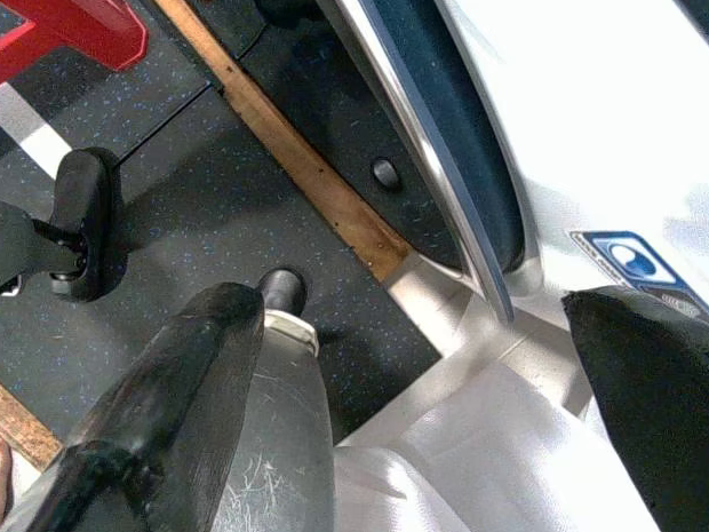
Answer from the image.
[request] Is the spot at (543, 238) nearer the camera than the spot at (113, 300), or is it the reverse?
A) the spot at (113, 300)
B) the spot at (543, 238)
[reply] B) the spot at (543, 238)
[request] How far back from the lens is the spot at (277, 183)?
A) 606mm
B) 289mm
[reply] A) 606mm
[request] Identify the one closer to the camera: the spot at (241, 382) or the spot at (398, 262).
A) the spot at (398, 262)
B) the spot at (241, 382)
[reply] B) the spot at (241, 382)
